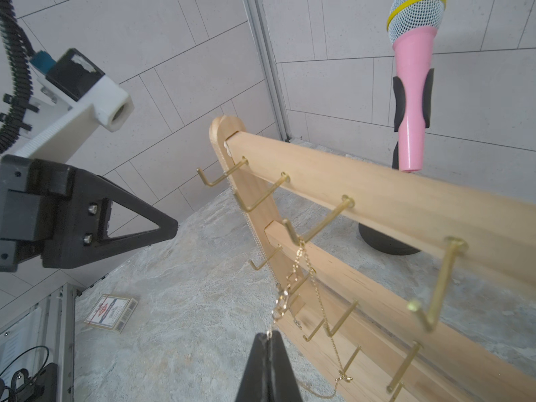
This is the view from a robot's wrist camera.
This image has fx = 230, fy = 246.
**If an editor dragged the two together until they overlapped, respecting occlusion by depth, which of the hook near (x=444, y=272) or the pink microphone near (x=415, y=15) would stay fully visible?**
the hook

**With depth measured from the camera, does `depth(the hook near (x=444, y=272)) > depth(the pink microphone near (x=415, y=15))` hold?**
no

